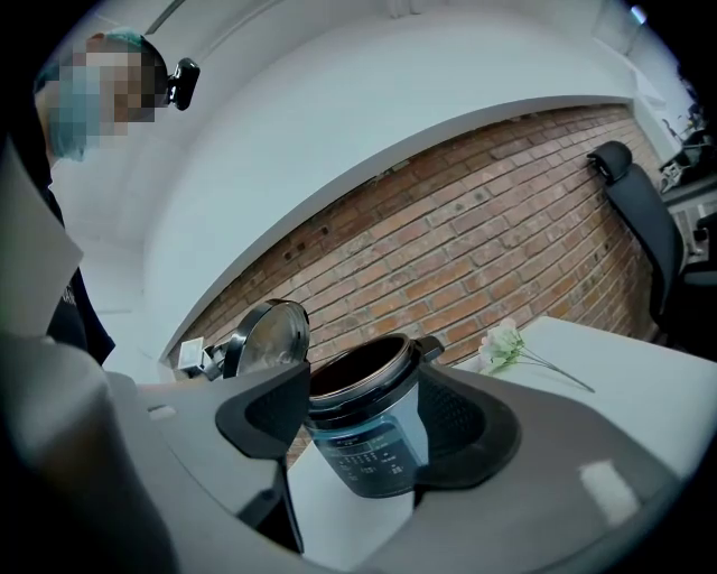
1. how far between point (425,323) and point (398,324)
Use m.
Estimated: 0.086 m.
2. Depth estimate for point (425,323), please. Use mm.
Estimated at 511 mm.
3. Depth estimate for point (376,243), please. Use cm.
The camera is 56.1 cm from point (376,243).
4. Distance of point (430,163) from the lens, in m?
0.505 m, roughly.
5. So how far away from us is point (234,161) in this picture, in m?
Roughly 0.611 m from the viewpoint.
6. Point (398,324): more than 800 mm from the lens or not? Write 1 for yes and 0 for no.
0
